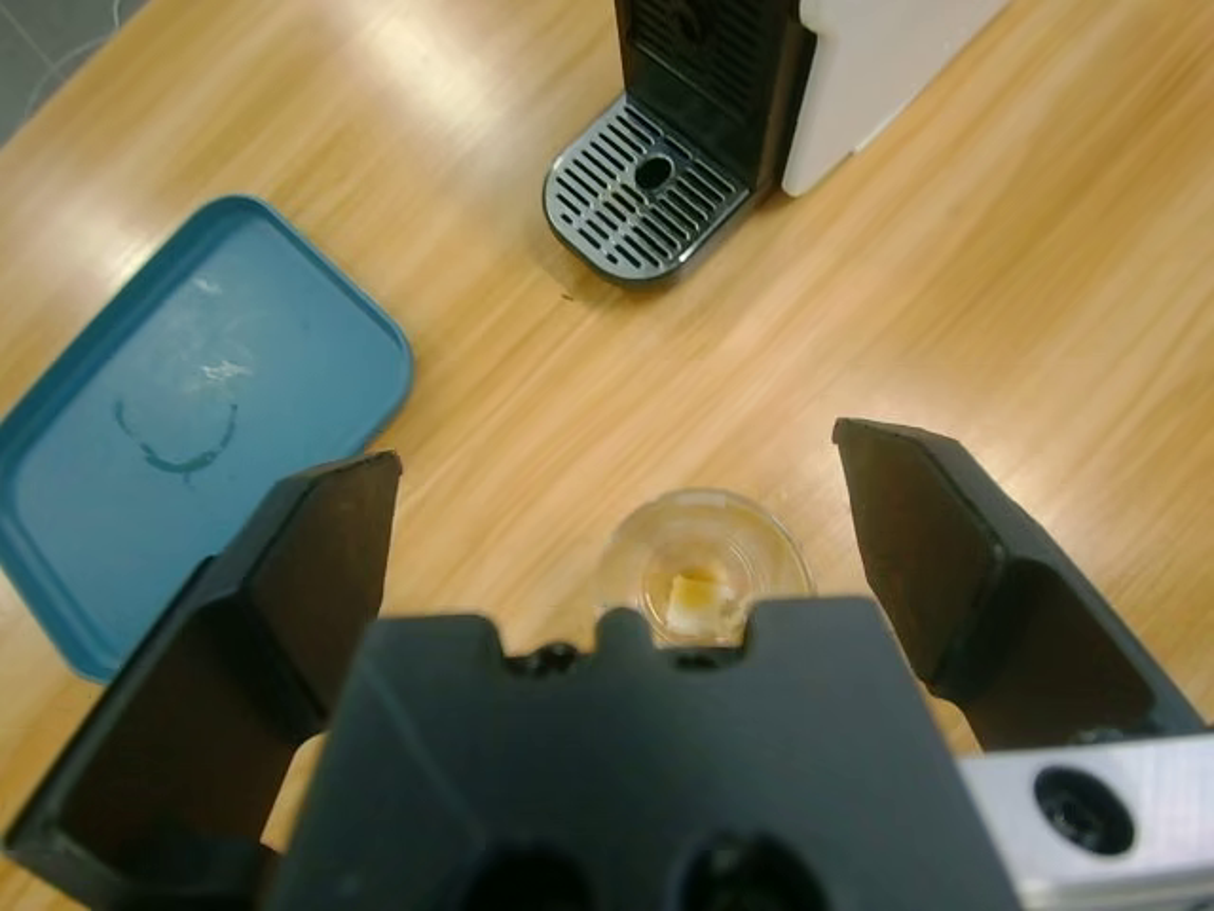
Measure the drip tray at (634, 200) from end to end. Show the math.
Real size ≈ 7.3 cm
Endpoints: (586, 261), (682, 141)
Size in the image = √((682 - 586)² + (261 - 141)²) = 154 px
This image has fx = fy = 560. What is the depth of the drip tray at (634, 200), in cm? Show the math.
Distance = focal length × real size / size in the image = 560 × 7.3 / 154 = 26.5 cm
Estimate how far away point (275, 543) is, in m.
0.08
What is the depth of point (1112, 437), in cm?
25.3
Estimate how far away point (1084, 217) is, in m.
0.27
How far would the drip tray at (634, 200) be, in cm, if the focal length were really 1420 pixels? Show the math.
Distance = focal length × real size / size in the image = 1420 × 7.3 / 154 = 67.3 cm
